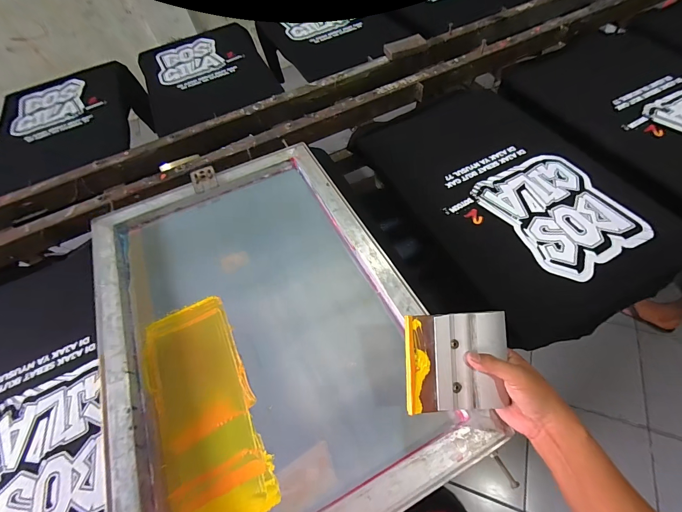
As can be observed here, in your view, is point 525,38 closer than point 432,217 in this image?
No

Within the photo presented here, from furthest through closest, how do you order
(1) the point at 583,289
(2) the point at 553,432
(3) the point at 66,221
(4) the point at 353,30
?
(4) the point at 353,30
(3) the point at 66,221
(1) the point at 583,289
(2) the point at 553,432

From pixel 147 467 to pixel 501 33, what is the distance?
1.32 metres

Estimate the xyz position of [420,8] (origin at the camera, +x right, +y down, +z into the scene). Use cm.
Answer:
(29.5, -91.5, 114.8)

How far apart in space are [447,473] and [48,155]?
128.3 cm

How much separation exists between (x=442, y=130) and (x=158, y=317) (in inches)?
28.95

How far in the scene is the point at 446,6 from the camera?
117.5 cm

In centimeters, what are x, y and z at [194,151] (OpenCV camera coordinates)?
(-38.9, -27.7, 82.4)

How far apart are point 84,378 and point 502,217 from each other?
830 mm

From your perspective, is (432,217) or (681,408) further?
(681,408)

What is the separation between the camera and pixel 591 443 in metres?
0.32

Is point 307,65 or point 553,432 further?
point 307,65

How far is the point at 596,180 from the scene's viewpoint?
0.65 m

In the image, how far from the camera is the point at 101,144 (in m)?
0.97

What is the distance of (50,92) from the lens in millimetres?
1059

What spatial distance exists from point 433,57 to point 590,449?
0.99 metres

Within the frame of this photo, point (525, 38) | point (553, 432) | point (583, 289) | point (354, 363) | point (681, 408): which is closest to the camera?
point (553, 432)

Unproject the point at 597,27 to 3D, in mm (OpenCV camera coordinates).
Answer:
(772, -689, 936)

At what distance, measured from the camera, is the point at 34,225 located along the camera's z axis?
2.262ft

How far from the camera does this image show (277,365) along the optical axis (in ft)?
1.56

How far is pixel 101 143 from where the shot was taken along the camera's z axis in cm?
97.0

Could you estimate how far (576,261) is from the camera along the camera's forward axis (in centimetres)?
55.5

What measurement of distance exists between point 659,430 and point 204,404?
5.713 feet
